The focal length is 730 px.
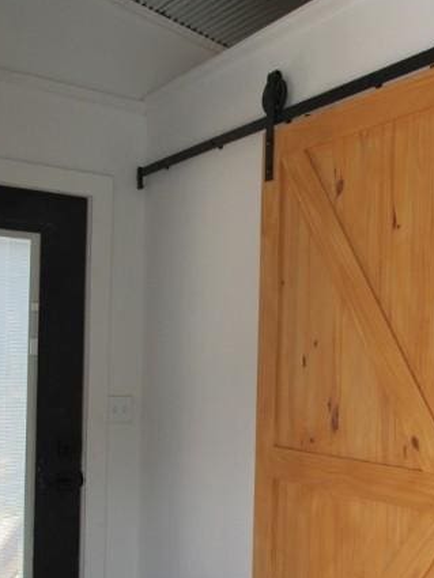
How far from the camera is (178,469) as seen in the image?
293cm

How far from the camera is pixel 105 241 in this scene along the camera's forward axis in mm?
3270

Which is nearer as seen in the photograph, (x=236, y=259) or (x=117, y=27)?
(x=236, y=259)

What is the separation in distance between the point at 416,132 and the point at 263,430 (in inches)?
41.8

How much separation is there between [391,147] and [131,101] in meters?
1.66

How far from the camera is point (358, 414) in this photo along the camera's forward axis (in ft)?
6.72

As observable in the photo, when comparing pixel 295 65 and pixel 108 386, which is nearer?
pixel 295 65

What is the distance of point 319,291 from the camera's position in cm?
224

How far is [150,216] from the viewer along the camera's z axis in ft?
11.0

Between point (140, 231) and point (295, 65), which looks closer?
point (295, 65)

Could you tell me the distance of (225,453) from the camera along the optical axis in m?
2.64

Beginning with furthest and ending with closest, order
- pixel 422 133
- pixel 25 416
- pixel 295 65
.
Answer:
pixel 25 416, pixel 295 65, pixel 422 133

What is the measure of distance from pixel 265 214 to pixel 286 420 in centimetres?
70

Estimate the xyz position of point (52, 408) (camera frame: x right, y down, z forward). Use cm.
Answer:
(-69, 51, 308)

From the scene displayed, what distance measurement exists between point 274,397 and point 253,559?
1.85 ft

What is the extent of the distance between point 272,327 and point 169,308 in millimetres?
806

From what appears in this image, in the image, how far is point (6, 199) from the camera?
306cm

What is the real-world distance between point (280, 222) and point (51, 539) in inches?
65.7

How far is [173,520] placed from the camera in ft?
9.63

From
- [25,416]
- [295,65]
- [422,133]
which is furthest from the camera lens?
[25,416]

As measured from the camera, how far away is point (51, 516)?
3.02 meters

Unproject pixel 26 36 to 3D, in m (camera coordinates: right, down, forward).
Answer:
(-0.77, -1.02, 3.17)

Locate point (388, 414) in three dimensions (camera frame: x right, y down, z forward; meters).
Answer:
(0.47, 0.34, 1.96)
